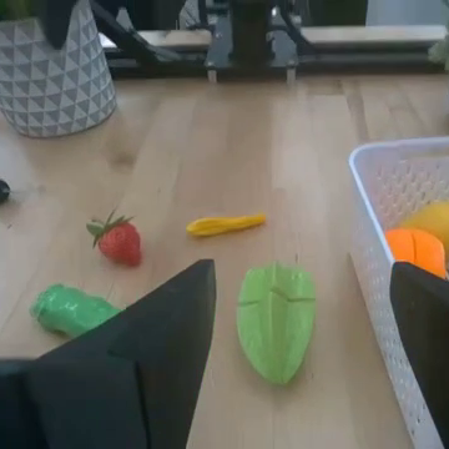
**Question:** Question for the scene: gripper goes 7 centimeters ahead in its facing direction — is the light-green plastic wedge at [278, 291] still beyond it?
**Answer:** yes

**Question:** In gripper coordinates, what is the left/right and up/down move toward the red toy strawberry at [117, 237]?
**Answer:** left by 0.122 meters and down by 0.064 meters

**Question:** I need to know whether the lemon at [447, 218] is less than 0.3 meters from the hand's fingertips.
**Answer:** yes

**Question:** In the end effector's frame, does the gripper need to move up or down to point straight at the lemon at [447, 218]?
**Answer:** down

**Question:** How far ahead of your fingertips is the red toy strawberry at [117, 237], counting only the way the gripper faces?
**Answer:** 0.188 meters

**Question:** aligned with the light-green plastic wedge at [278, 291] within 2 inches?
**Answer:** no

